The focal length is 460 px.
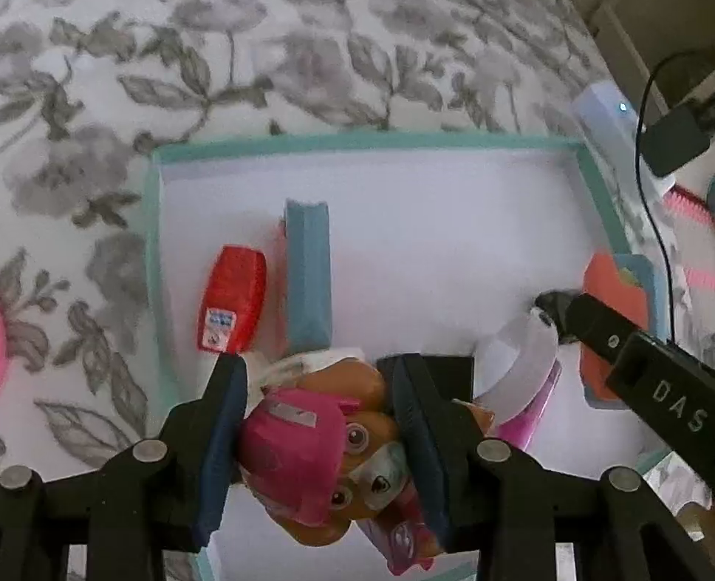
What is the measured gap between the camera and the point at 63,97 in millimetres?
215

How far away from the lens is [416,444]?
0.09 meters

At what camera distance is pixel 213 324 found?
0.622ft

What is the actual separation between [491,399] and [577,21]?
46.2 centimetres

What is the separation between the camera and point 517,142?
27.4cm

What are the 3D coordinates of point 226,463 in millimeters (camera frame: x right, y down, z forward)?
(-27, 37, 89)

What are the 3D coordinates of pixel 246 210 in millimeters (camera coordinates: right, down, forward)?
(-58, -41, 229)

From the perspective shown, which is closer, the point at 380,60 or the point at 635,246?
the point at 380,60

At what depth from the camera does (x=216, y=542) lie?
0.589 ft

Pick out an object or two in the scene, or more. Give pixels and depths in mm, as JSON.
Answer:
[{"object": "teal tray", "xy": [152, 260], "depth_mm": 183}]

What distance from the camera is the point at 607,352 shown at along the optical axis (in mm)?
153

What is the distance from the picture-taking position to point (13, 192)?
193 millimetres

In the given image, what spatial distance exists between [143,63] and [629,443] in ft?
1.34

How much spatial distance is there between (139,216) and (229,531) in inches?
6.39

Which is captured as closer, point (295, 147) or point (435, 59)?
point (295, 147)

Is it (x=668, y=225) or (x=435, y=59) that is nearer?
(x=435, y=59)

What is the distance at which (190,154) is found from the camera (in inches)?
8.08

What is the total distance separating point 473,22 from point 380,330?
0.29m
